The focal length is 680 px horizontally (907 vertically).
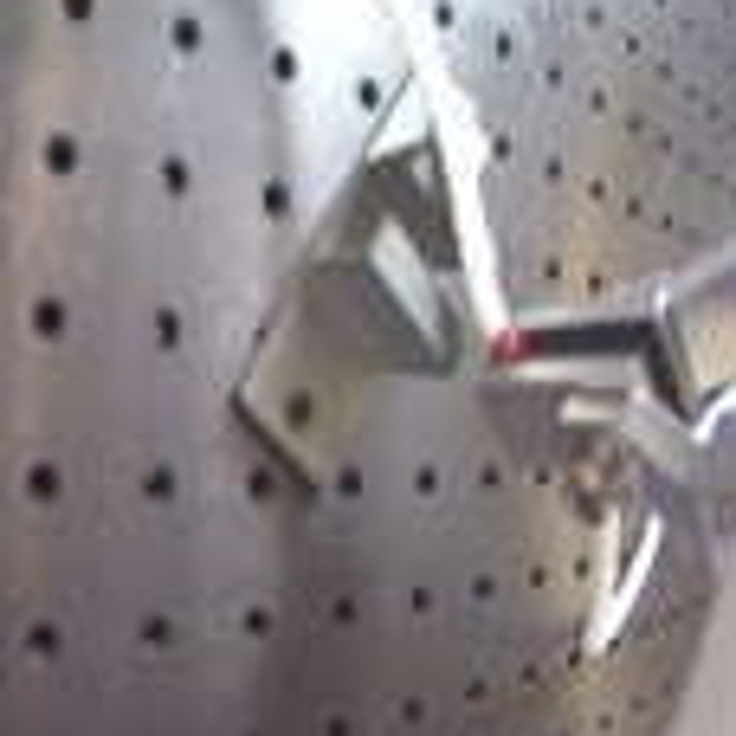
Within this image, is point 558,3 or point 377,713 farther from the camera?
point 558,3

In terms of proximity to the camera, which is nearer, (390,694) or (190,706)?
(190,706)

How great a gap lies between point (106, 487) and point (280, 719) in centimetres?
6.0

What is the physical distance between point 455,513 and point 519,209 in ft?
0.23

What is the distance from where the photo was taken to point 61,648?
0.12 metres

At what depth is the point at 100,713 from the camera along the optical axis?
5.00 inches

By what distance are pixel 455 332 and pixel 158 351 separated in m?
0.06

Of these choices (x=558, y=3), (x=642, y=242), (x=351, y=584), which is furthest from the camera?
(x=642, y=242)

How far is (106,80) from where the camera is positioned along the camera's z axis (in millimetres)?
126

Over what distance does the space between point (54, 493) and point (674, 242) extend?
23.4 cm

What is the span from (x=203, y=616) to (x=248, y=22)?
3.93 inches

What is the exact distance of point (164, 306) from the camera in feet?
0.44

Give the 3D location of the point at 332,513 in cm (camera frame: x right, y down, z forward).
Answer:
(-0.8, 2.6, 16.1)

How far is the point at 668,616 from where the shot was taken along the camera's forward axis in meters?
0.26

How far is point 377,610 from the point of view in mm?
169

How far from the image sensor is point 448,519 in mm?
183

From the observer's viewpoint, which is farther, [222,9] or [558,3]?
[558,3]

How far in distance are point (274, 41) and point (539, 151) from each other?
0.304 ft

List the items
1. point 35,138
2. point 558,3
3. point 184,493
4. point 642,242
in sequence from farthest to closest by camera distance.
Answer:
point 642,242 > point 558,3 > point 184,493 > point 35,138

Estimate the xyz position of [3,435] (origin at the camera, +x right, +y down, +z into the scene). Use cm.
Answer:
(-6.9, 0.9, 11.6)

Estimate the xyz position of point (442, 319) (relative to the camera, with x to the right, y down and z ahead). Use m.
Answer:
(0.016, -0.008, 0.143)

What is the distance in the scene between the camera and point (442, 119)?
135 mm

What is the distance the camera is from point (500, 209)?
0.19 m
